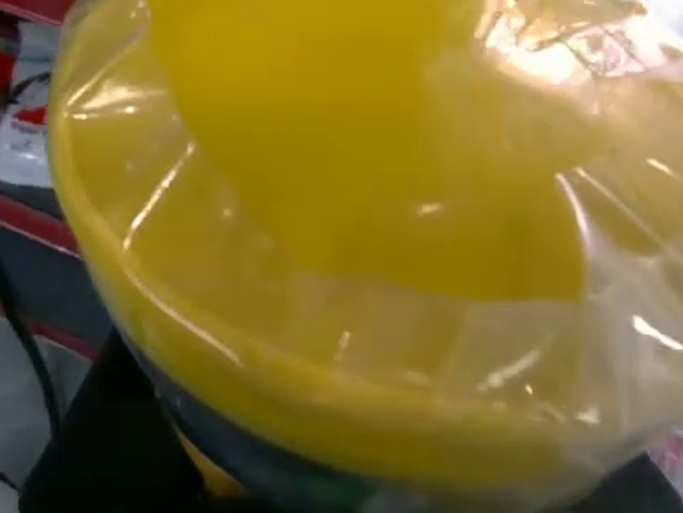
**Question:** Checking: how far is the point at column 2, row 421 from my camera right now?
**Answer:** Approximately 105.5 cm

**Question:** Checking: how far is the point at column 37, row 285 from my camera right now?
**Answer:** Approximately 107.6 cm

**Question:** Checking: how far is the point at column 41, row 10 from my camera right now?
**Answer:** Approximately 35.1 cm

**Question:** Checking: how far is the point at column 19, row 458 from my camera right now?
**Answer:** Approximately 103.4 cm

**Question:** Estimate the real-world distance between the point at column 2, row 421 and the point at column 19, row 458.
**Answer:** Approximately 7.7 cm

